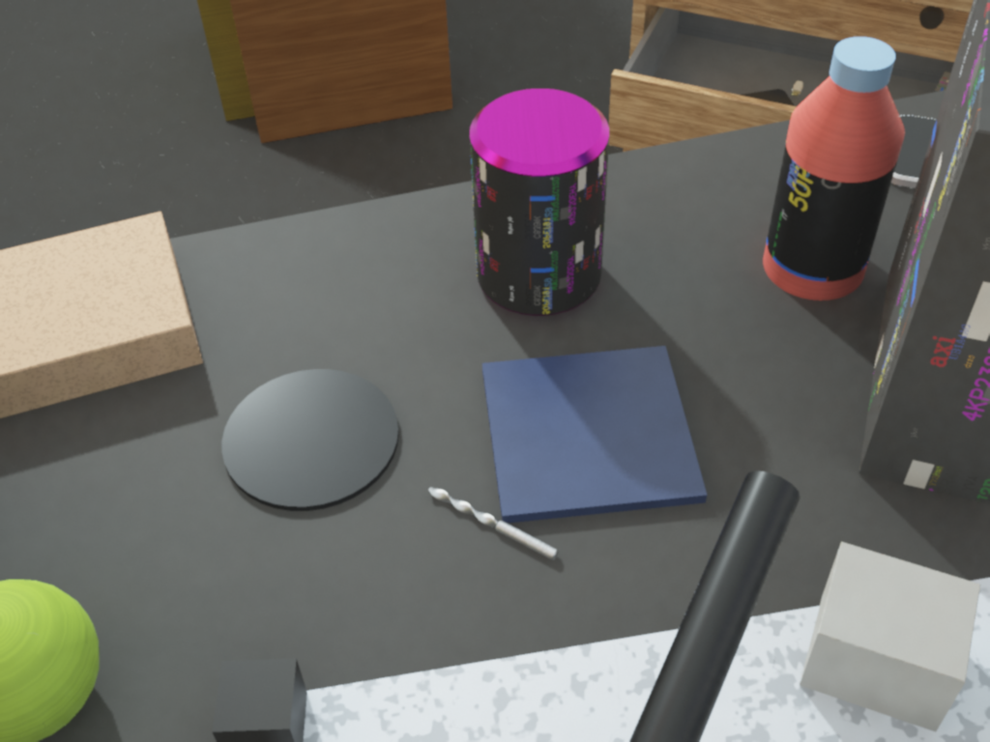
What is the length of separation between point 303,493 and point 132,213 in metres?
1.41

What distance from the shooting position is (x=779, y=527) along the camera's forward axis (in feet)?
1.42

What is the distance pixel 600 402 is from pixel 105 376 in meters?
0.27

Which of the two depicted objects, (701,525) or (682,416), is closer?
(701,525)

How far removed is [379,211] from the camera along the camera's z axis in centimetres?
74.0

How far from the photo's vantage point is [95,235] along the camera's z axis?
0.68 m

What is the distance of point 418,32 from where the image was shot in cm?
190.7

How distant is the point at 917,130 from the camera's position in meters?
0.77

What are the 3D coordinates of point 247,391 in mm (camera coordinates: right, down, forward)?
(-137, 11, 641)

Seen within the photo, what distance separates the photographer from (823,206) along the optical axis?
0.63 meters

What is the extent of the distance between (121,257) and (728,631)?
1.395 ft

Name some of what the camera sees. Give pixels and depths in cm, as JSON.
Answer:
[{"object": "coaster", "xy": [310, 440], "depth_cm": 61.2}, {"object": "tile", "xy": [590, 435], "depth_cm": 60.5}]

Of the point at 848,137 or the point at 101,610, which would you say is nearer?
the point at 101,610

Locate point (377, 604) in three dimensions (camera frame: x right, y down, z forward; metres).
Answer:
(-0.055, 0.110, 0.549)

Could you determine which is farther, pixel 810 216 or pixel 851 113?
pixel 810 216

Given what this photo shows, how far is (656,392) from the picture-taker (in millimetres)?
623

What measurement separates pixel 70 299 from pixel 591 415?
297 mm

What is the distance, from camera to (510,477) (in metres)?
0.59
